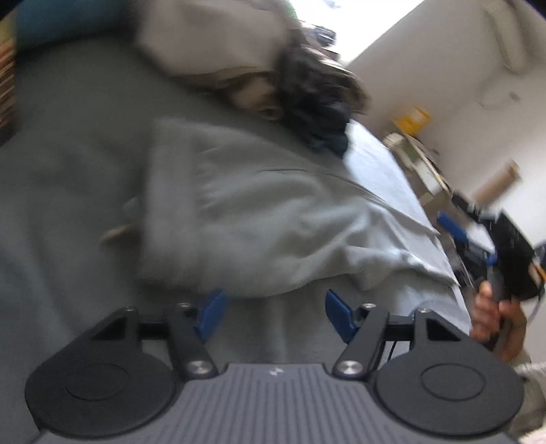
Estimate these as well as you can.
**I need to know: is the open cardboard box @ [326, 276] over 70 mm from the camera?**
I can't spot any open cardboard box.

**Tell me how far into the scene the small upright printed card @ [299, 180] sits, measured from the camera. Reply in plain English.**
I don't see a small upright printed card.

